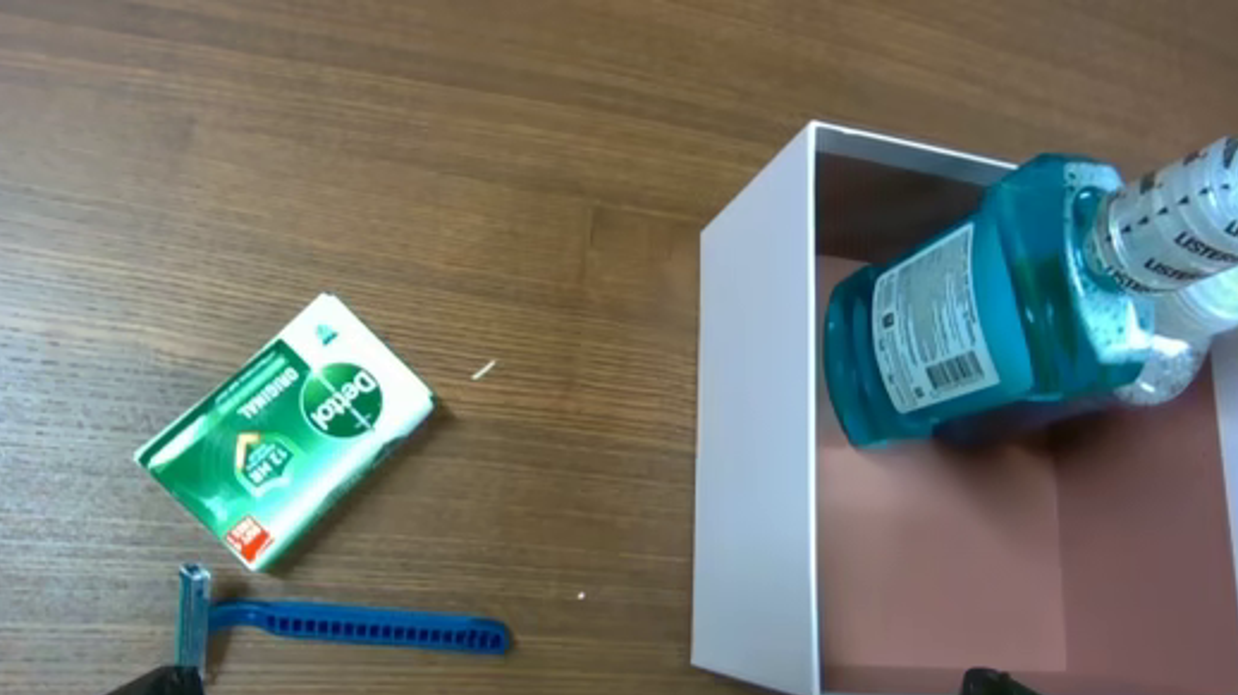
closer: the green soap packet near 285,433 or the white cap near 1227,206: white cap
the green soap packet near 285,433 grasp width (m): 0.055
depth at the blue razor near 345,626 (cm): 27.9
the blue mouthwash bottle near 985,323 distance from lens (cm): 25.5
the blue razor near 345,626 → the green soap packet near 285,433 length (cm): 7.3
